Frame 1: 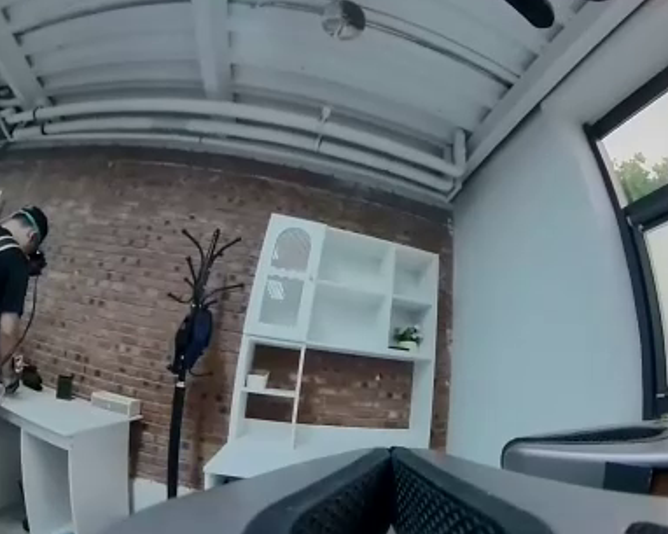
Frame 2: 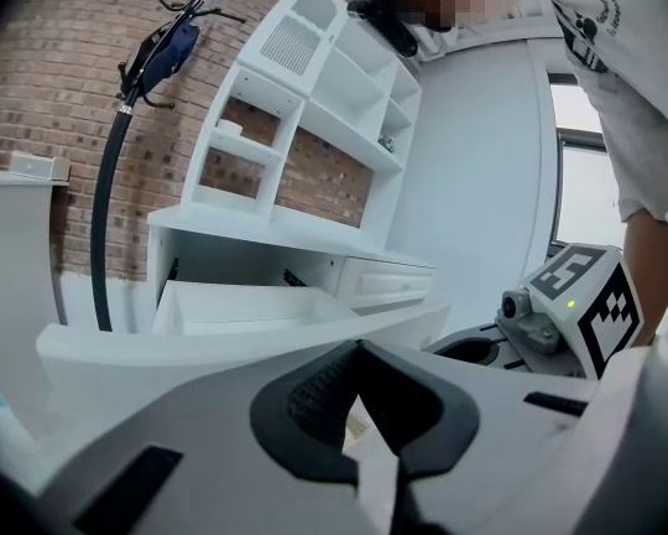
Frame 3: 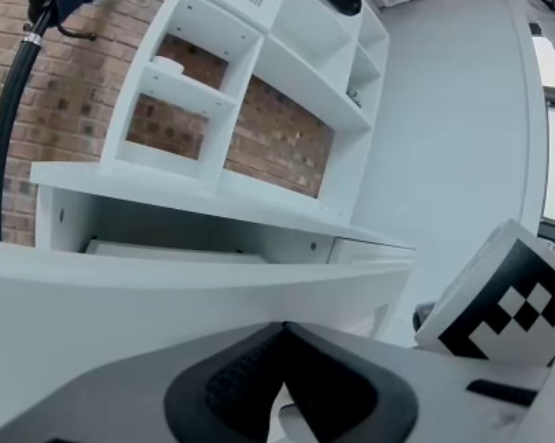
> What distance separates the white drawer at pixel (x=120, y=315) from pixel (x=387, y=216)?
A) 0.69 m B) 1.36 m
B)
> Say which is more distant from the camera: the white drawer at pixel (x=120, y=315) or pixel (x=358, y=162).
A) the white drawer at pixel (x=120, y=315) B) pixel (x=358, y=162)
B)
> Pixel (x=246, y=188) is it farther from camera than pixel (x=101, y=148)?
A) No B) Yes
B)
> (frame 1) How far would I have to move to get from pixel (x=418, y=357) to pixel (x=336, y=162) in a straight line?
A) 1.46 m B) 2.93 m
A)
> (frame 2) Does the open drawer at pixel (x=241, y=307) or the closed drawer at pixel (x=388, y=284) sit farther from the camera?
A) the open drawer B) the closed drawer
B)
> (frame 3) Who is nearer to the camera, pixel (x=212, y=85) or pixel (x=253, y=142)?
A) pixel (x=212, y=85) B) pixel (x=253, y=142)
A)
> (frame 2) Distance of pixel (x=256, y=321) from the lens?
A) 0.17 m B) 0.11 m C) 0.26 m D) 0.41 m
D)
